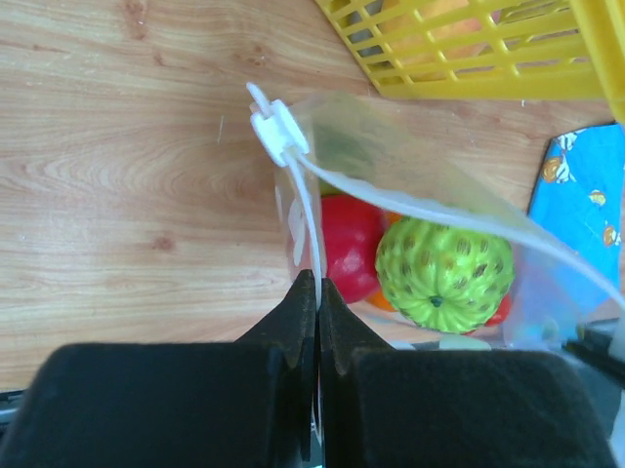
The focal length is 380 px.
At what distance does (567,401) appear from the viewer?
32 mm

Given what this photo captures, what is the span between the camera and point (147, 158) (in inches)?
11.58

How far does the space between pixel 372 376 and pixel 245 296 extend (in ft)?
1.066

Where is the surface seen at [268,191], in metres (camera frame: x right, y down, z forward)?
(-0.045, -0.040, 0.338)

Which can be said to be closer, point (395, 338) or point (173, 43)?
point (173, 43)

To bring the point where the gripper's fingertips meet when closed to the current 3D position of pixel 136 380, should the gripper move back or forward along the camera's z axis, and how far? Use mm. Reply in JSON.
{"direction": "back", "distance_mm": 117}

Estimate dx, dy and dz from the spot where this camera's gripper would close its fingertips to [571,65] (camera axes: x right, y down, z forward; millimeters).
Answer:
(119, -99, 27)

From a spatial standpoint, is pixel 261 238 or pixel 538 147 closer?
pixel 261 238

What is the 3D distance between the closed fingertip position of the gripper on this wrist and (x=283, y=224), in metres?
0.192

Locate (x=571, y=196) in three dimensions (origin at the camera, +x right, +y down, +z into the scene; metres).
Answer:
(0.331, -0.054, 0.493)

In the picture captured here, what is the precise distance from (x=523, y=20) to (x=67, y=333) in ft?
1.190

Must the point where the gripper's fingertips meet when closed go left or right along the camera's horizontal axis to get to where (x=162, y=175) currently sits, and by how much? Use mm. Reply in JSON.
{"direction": "left", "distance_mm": 123}

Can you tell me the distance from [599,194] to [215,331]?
0.528 meters

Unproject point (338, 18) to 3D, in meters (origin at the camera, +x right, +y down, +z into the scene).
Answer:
(0.016, -0.176, 0.303)

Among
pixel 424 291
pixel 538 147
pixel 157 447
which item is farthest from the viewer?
pixel 538 147

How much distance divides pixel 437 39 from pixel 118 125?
0.232 m

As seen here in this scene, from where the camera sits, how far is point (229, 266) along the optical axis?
0.337 meters

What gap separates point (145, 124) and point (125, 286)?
129 mm

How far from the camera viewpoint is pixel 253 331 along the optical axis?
0.293 feet

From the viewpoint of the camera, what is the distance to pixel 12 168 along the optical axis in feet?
0.859

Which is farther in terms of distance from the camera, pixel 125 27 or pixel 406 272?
pixel 125 27

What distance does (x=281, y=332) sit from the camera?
0.289 feet

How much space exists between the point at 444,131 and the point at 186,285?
30.0 cm

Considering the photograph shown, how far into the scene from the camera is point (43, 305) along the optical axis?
0.934ft

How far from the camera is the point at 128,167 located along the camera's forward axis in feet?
0.952

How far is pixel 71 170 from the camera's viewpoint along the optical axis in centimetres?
27.6

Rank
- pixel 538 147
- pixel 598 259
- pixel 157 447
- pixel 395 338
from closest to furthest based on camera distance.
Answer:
1. pixel 157 447
2. pixel 395 338
3. pixel 538 147
4. pixel 598 259
